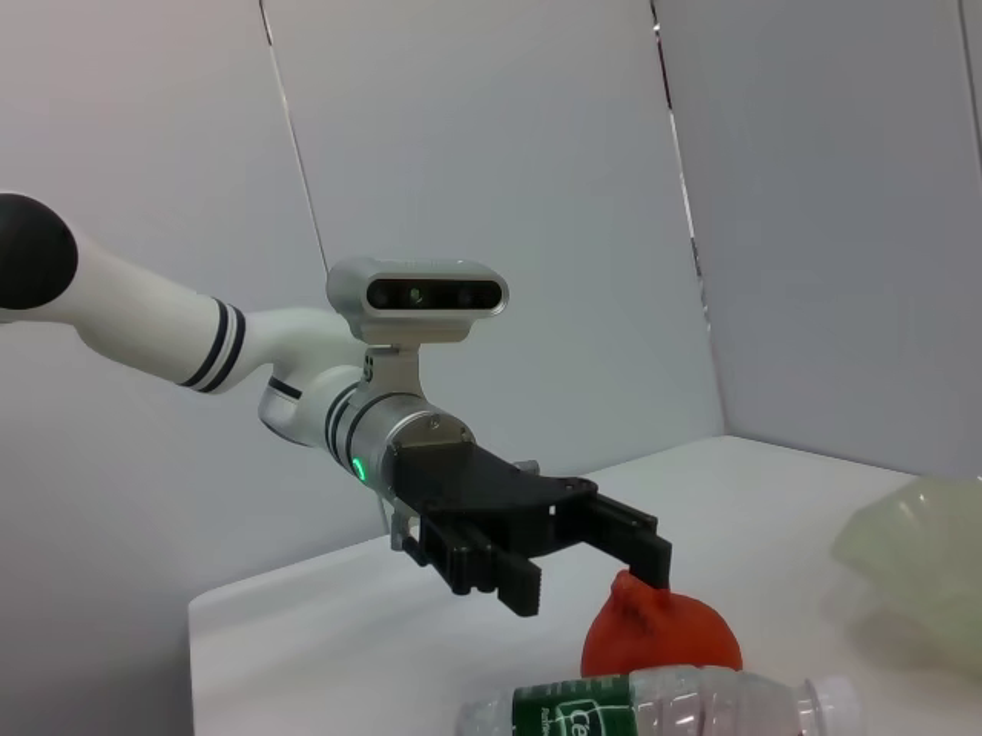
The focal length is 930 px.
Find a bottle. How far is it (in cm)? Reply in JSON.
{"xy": [666, 701], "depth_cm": 40.4}
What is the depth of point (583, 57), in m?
0.978
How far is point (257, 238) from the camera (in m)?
0.890
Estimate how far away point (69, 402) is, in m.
0.838
